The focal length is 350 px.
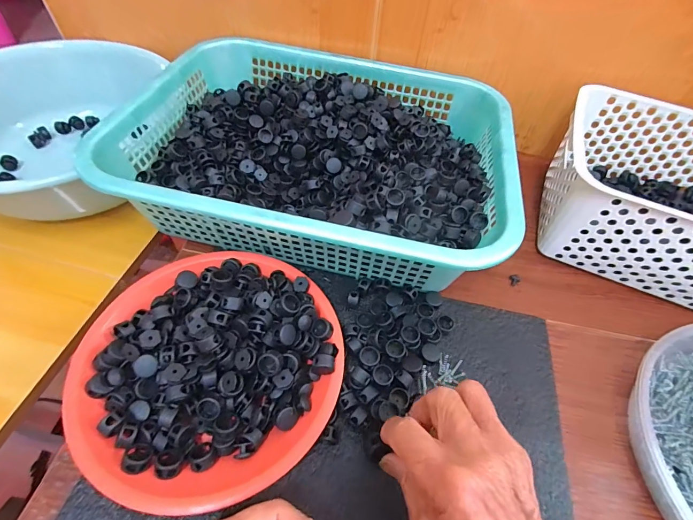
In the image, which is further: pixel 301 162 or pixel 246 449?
pixel 301 162

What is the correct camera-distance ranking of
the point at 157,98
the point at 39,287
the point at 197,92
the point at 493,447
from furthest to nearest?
the point at 39,287 → the point at 197,92 → the point at 157,98 → the point at 493,447

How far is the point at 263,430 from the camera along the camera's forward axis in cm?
25.0

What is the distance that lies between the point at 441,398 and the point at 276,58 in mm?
452

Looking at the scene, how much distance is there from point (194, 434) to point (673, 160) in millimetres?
596

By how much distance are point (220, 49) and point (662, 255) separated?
0.535 metres

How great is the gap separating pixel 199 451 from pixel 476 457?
18.5cm

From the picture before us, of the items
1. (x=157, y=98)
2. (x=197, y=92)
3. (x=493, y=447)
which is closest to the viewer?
(x=493, y=447)

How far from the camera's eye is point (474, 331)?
0.329 metres

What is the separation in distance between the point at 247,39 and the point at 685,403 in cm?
60.2

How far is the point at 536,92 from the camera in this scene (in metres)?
0.454

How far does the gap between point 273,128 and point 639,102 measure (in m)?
0.426

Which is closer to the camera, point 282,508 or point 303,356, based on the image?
point 282,508

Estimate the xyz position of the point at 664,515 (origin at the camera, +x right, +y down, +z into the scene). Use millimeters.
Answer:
(234, 188, 260)

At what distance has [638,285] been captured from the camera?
372mm

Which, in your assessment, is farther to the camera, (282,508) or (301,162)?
(301,162)

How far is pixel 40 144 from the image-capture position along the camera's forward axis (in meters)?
0.507

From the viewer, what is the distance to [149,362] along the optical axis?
260 millimetres

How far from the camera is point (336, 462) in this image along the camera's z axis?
0.258 metres

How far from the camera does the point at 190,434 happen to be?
0.251 meters

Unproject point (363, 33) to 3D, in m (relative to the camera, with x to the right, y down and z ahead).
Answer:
(0.022, -0.281, 0.439)

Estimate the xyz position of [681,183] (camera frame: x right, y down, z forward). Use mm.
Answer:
(420, -96, 442)

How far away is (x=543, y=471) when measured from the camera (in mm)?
263
